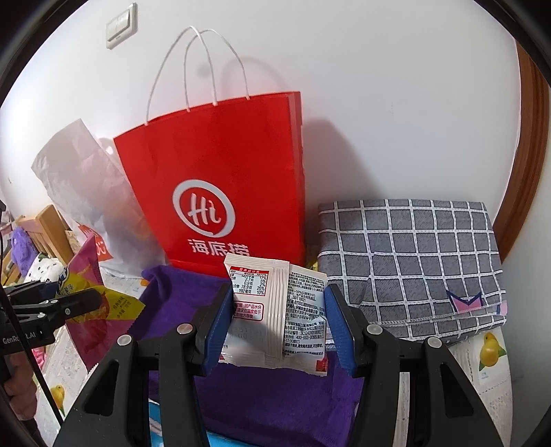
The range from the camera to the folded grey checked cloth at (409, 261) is 26 cm.
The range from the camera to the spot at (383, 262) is 27 cm.
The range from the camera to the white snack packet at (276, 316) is 11 cm.
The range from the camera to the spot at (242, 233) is 25 cm.
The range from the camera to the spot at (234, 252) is 27 cm.
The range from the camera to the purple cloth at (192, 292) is 31 cm.
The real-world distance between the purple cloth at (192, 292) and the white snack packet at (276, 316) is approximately 26 cm.
